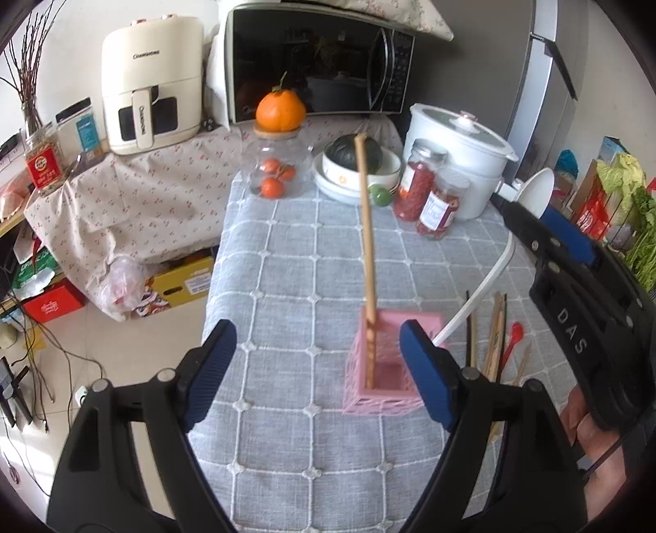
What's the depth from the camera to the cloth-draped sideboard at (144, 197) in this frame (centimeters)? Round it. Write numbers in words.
forty-four centimetres
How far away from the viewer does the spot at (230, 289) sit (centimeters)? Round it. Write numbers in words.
thirty-one centimetres
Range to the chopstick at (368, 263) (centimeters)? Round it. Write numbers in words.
eighteen centimetres
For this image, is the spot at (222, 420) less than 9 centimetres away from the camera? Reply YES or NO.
NO
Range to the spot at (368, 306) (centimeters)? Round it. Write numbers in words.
nineteen centimetres
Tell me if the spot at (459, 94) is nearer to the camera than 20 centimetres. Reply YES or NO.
NO
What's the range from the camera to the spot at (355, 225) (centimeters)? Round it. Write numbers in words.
forty-two centimetres
